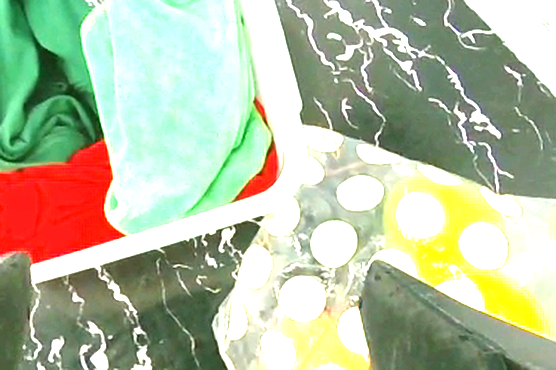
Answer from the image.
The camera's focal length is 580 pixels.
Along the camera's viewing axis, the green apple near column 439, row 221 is 0.364 metres out.
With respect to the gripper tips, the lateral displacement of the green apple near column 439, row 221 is 0.155 metres right.
